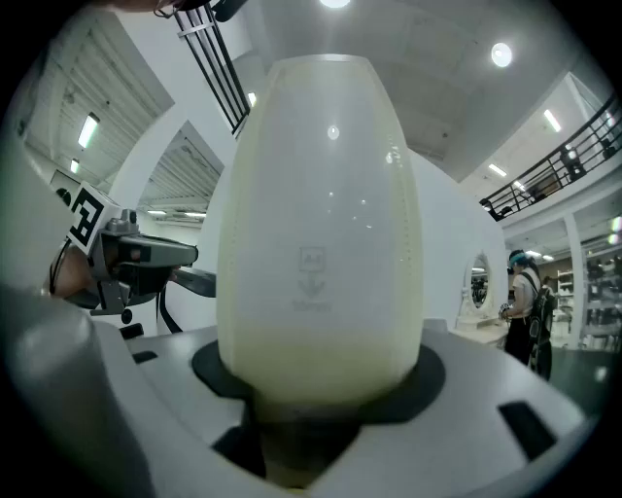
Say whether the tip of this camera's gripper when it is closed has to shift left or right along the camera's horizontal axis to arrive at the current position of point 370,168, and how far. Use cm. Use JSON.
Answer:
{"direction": "right", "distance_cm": 3.5}

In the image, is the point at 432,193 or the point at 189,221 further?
the point at 189,221

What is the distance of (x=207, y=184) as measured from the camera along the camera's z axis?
205.5cm

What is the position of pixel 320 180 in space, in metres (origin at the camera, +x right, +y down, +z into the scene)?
(0.003, -0.030, 0.063)

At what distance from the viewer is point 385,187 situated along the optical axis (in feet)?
0.202

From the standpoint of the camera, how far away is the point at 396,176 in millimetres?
62

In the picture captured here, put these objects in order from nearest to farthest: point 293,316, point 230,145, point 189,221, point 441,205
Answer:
1. point 293,316
2. point 441,205
3. point 230,145
4. point 189,221

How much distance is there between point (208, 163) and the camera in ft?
5.000

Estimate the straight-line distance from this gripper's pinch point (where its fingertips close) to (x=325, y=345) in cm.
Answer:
5.6

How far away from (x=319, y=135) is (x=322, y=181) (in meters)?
0.029

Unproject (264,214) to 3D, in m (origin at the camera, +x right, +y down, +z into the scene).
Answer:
(-0.021, -0.014, 0.062)

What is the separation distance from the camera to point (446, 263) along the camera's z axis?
1.099 metres

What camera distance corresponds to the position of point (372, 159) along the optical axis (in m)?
0.064

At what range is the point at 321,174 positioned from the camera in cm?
6.3

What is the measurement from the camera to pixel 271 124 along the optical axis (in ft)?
0.224

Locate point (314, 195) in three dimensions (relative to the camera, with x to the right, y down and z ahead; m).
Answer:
(0.001, -0.022, 0.062)

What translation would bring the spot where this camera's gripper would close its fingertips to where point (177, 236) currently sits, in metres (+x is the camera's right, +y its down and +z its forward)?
(-3.842, -0.323, 3.194)

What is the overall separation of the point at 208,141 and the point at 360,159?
1968 mm

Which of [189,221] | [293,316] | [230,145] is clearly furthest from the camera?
[189,221]

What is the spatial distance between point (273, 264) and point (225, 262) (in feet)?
0.076

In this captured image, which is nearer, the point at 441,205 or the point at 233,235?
the point at 233,235

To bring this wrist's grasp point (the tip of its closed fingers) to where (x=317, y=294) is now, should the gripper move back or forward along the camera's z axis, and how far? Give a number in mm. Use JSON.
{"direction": "back", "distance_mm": 50}

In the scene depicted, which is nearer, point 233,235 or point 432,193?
point 233,235

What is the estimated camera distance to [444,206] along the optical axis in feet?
4.045

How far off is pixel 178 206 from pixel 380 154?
174.86 inches

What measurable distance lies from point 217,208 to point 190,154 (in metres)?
0.934
